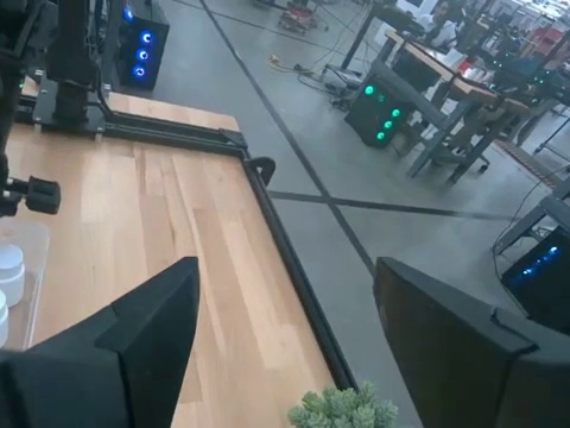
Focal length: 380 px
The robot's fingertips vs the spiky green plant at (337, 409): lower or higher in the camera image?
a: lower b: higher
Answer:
b
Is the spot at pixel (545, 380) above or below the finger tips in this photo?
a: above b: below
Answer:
b
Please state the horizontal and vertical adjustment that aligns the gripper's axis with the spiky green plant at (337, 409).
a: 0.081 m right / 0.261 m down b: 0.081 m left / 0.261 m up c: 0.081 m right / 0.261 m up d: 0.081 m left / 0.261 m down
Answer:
a
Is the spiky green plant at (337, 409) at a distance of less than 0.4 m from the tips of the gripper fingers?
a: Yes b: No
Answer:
a
